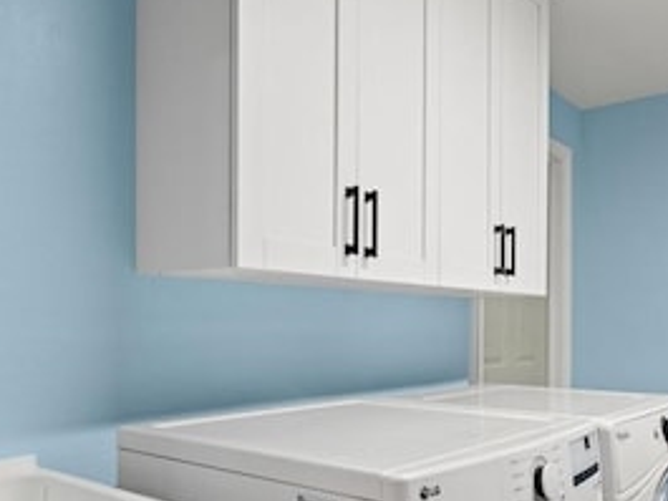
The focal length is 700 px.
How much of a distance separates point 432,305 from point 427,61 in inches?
38.4

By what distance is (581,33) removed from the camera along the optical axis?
9.60 feet

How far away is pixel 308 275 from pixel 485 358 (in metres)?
1.62

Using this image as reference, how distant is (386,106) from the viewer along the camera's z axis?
68.9 inches

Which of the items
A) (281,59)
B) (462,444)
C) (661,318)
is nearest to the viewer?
(462,444)

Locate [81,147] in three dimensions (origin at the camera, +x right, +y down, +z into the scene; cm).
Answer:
(-52, -20, 156)

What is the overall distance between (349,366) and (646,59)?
2068 millimetres

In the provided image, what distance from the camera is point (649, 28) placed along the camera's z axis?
2844mm

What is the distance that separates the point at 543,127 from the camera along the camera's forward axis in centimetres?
243

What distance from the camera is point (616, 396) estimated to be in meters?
2.01

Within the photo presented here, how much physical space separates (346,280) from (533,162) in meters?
1.02

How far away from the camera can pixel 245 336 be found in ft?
6.08

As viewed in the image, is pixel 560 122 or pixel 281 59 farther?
pixel 560 122

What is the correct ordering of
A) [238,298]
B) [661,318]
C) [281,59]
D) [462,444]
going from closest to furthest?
[462,444] < [281,59] < [238,298] < [661,318]

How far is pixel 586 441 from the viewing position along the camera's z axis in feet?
4.53

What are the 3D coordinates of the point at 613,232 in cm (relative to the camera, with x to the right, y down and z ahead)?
(152, -8, 364)

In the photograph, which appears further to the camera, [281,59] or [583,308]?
[583,308]

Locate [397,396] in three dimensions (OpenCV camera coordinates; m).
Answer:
(0.21, 0.48, 2.22)

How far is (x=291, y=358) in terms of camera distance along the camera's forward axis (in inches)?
77.7

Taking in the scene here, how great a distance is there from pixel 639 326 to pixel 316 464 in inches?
115

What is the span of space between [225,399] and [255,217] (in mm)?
586

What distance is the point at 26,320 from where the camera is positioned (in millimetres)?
1430
